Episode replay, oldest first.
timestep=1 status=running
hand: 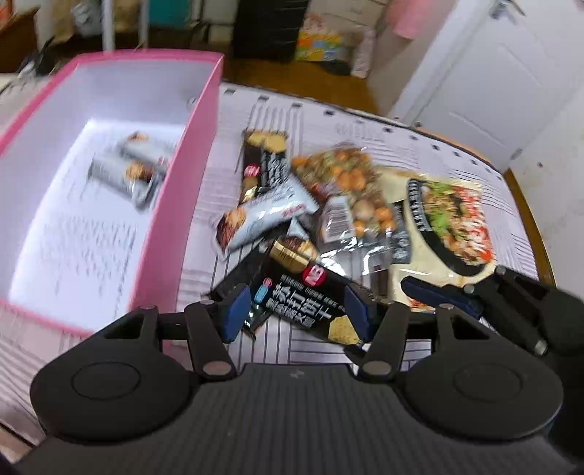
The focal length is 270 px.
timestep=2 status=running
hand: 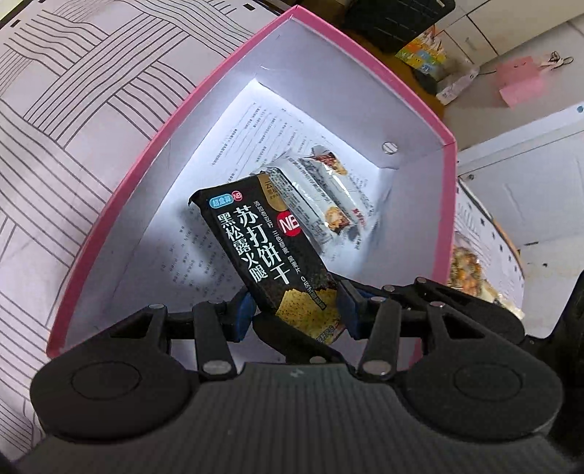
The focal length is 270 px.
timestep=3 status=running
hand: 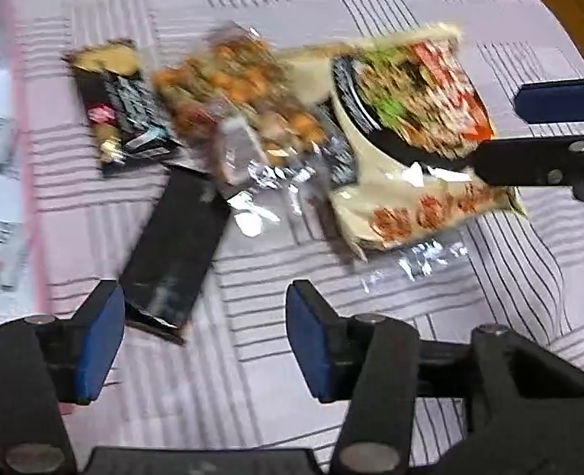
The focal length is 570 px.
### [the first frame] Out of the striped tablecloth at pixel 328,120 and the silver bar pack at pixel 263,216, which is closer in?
Between the striped tablecloth at pixel 328,120 and the silver bar pack at pixel 263,216, the lens is nearest to the silver bar pack.

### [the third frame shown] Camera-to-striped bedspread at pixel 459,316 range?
Relative to the camera, the striped bedspread at pixel 459,316 sits at a depth of 40.1 centimetres.

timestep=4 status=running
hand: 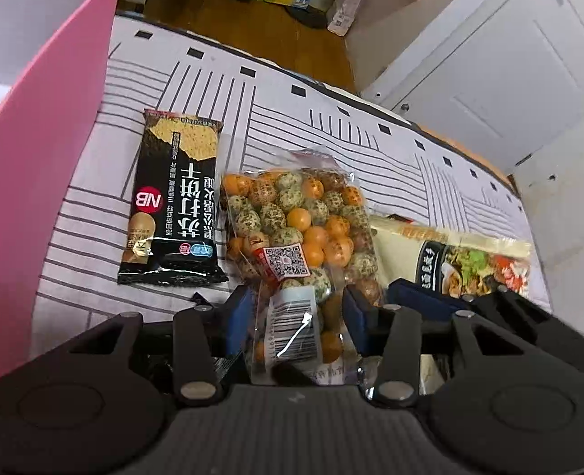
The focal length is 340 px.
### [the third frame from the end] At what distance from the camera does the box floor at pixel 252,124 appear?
Seen from the camera, the box floor at pixel 252,124 lies at a depth of 25.1 centimetres.

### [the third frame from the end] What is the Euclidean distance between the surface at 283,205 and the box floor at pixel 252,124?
The distance from the surface at 283,205 to the box floor at pixel 252,124 is 12.2 centimetres.

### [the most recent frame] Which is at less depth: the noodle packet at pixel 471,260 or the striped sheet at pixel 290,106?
Out of the noodle packet at pixel 471,260 and the striped sheet at pixel 290,106, closest to the camera is the noodle packet.

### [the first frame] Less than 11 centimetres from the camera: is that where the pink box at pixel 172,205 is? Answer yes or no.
no

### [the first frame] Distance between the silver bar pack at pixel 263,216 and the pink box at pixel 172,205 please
As the crow flies, the silver bar pack at pixel 263,216 to the pink box at pixel 172,205 is 9.4 centimetres.

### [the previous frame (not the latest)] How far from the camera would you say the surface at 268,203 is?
The surface at 268,203 has a depth from the camera of 37.1 centimetres.

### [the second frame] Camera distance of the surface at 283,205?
In camera coordinates, the surface at 283,205 has a depth of 17.2 centimetres.

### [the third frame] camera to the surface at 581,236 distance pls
The estimated depth of the surface at 581,236 from the camera is 46.2 centimetres.

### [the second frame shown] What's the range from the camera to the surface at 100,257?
In camera coordinates, the surface at 100,257 has a depth of 9.8 centimetres.

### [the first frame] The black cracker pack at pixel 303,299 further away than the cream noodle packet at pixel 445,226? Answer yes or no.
no

